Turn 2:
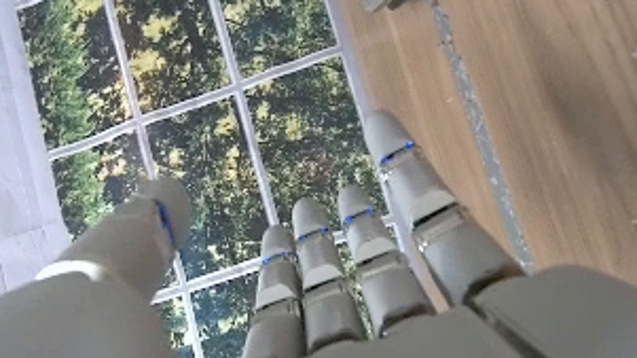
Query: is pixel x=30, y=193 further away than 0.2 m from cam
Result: yes
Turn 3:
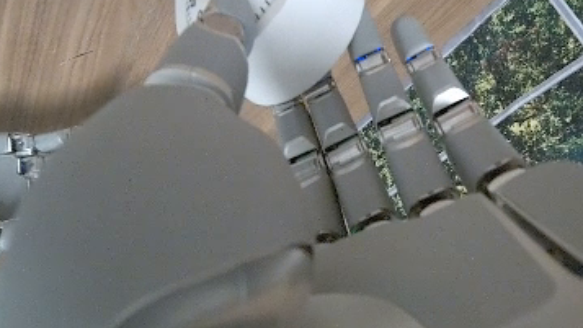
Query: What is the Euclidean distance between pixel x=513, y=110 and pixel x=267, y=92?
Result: 0.482 m
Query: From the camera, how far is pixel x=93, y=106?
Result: 0.484 m
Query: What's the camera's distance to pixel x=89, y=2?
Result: 0.363 m
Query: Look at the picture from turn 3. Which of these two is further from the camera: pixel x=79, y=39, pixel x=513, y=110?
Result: pixel x=513, y=110
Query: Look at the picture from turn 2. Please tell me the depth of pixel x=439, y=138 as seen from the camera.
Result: 0.360 m
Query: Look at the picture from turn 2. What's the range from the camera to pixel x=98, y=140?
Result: 0.593 m
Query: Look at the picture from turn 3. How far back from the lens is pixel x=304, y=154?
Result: 0.143 m
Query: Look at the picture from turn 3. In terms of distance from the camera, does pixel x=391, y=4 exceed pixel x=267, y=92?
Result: yes
